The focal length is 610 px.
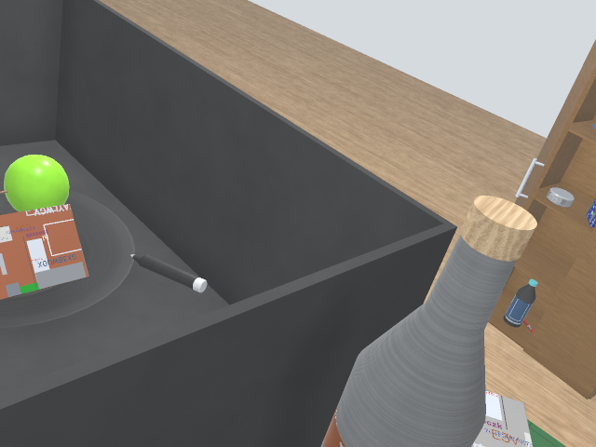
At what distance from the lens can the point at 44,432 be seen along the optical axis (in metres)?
0.245

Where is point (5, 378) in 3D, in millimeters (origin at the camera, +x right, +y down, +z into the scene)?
(-239, 126, 497)

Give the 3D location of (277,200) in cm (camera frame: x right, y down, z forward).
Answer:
(-1.9, -2.1, 56.2)

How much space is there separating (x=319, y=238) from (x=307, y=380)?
0.160 metres

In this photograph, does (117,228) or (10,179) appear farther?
(117,228)

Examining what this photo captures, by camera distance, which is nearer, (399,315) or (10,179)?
(399,315)

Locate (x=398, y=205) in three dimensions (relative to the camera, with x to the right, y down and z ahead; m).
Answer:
(0.077, -0.014, 0.467)

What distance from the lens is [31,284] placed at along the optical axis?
50.6 centimetres

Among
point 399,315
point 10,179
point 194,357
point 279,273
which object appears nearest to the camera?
point 194,357

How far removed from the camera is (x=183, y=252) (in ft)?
2.259

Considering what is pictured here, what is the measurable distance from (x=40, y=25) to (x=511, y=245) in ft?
2.270

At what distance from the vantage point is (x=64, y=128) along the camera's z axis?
83.2 cm

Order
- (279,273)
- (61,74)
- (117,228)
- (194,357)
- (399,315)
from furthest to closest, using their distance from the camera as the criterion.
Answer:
(61,74), (117,228), (279,273), (399,315), (194,357)

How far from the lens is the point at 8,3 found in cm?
72.2

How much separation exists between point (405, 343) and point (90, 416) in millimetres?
154

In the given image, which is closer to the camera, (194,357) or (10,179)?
(194,357)

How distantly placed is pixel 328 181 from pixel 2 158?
0.489m

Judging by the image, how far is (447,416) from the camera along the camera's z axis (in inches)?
11.99

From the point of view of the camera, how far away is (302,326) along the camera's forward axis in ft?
1.162

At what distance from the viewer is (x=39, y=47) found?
0.775 metres

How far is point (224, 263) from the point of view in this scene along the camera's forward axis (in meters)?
0.638

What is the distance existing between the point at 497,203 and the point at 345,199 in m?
0.222

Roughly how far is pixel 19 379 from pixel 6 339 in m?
0.049
